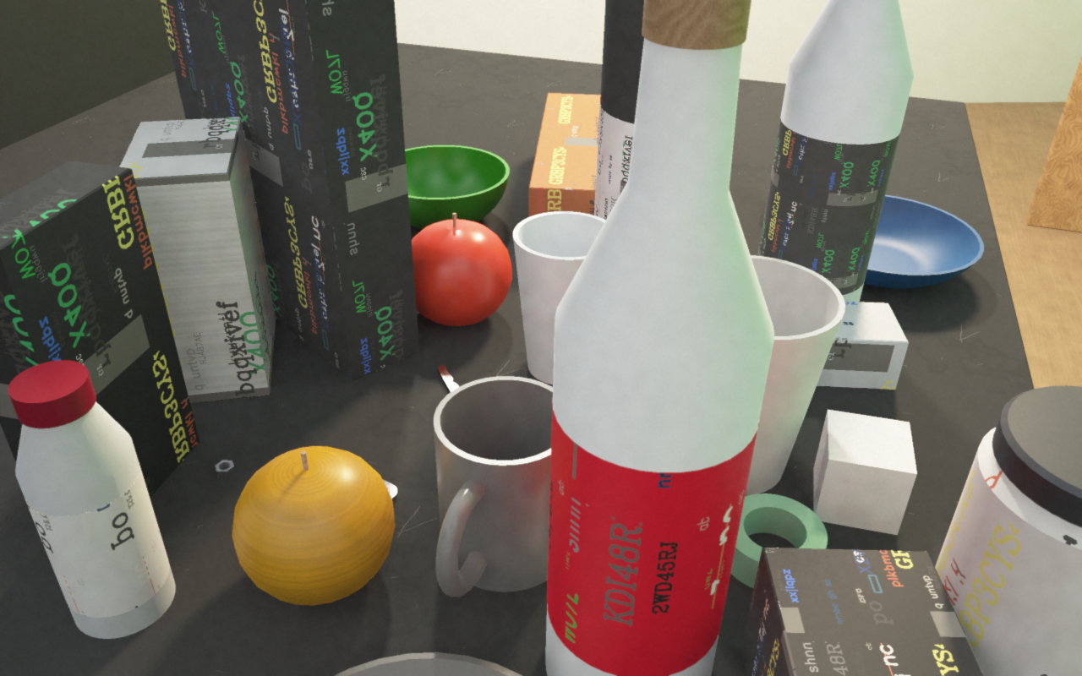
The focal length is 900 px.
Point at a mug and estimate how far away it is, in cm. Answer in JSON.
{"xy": [492, 487], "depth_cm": 41.2}
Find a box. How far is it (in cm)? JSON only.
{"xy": [207, 253], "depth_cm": 52.1}
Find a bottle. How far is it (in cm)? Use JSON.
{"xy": [89, 503], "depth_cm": 38.0}
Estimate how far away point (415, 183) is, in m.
0.826
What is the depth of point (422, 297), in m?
0.621
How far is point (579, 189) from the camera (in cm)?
71.5
